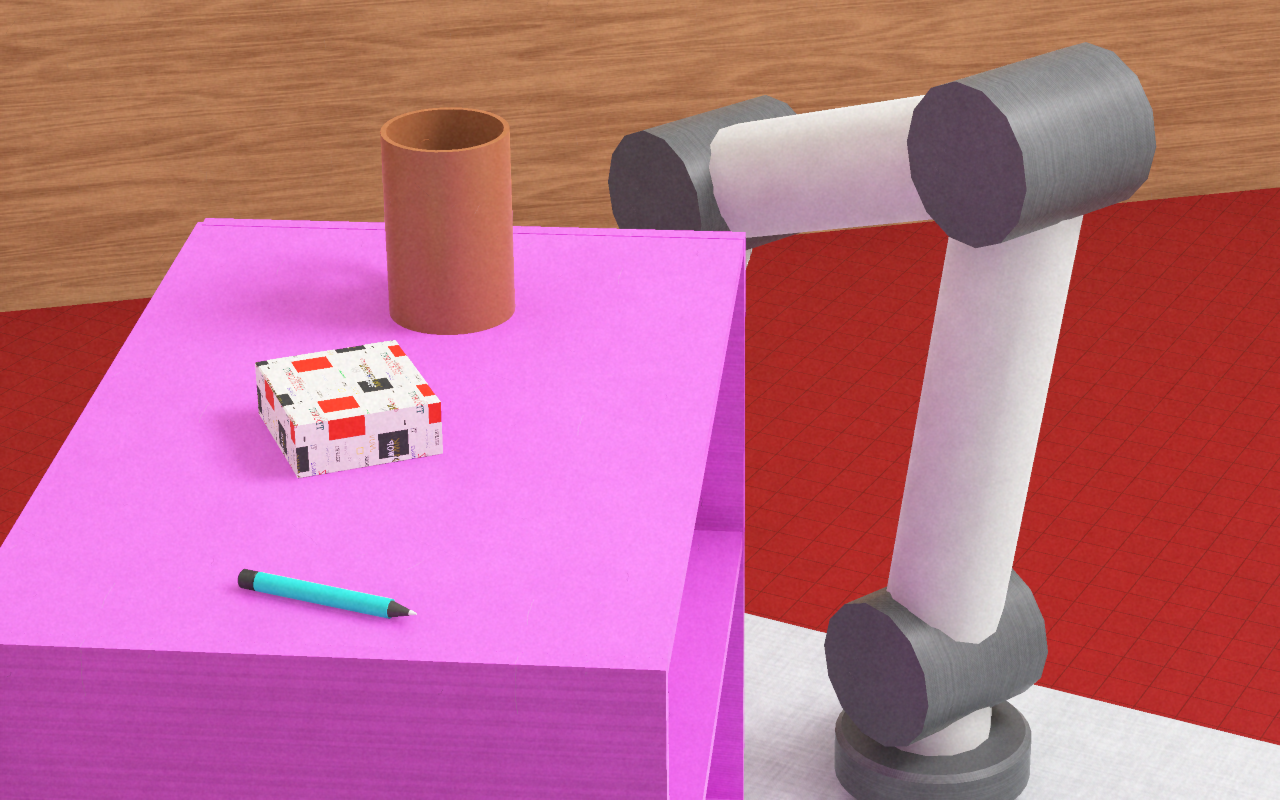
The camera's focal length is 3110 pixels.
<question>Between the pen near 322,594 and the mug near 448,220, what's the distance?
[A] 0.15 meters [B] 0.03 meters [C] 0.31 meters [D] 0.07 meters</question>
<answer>[C]</answer>
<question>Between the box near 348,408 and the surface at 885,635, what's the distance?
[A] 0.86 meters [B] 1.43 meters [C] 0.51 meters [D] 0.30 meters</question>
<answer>[C]</answer>
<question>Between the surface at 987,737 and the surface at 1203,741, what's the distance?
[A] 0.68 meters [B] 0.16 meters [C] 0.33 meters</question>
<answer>[B]</answer>
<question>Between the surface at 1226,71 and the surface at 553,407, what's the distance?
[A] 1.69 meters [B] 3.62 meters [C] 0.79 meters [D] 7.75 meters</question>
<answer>[B]</answer>
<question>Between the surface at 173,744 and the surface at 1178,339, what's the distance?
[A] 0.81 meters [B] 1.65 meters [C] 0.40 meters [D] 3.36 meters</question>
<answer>[D]</answer>
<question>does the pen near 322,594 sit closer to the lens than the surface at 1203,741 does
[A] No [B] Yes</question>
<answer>[B]</answer>
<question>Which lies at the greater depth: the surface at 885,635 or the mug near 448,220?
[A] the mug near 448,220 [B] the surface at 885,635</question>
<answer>[B]</answer>
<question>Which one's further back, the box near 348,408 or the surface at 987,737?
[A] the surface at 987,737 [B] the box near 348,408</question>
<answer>[A]</answer>
